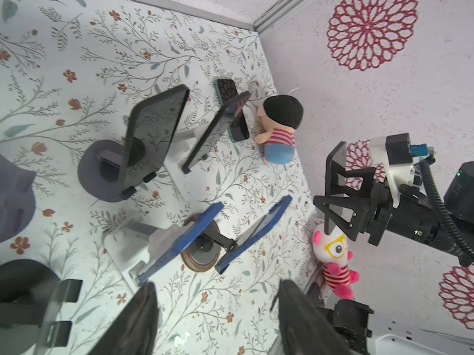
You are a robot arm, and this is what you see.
Question: How far is the black stand located at column 4, row 316 from where the fingertips are?
Options: 1108 mm | 119 mm | 527 mm | 250 mm
Answer: 250 mm

